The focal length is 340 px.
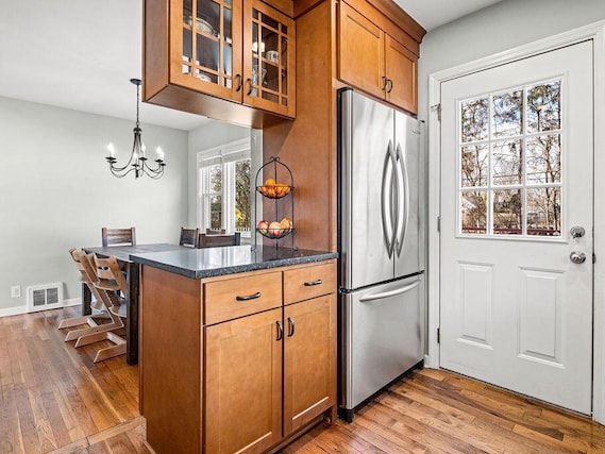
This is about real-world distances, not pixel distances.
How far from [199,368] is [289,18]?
1967 millimetres

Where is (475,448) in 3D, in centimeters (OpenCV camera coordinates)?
(85, 109, 168)

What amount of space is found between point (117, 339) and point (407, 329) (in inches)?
99.4

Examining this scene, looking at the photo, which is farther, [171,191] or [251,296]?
[171,191]

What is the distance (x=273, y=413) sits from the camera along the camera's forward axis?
1.55m

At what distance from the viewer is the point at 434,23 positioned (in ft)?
7.97

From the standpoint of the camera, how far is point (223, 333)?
4.40ft

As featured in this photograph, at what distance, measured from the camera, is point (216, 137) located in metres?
5.00

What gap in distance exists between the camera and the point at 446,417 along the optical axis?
193cm

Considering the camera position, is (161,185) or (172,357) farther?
(161,185)

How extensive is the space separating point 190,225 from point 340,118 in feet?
14.2

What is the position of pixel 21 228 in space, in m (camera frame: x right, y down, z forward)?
(-3.41, 0.01, 4.05)

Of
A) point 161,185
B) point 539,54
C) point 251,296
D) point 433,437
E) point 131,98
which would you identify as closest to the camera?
point 251,296

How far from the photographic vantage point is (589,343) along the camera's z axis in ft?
6.32

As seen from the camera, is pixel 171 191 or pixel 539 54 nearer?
pixel 539 54

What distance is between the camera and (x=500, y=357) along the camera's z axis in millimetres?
2244

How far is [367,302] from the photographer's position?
1983 mm

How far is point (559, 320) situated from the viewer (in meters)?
2.02

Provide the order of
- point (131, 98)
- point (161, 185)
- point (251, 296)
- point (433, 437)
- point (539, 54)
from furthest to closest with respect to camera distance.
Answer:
point (161, 185) → point (131, 98) → point (539, 54) → point (433, 437) → point (251, 296)

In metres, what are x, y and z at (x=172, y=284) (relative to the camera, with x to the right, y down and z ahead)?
(-0.55, 0.24, 1.43)

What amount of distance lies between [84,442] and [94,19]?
8.98 feet

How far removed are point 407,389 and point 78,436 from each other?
195 cm

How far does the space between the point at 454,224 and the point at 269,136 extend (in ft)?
4.76
